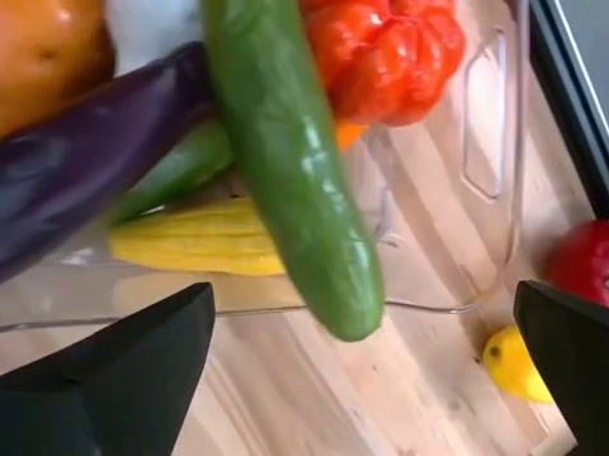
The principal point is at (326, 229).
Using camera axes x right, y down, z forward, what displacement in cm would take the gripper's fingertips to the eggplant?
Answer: (-11.7, -3.3, 3.6)
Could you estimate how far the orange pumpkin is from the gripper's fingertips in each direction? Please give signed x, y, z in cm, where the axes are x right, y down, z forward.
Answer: (-13.5, -8.8, 5.0)
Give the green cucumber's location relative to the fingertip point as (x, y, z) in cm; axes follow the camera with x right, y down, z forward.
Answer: (-2.4, -4.2, 3.9)
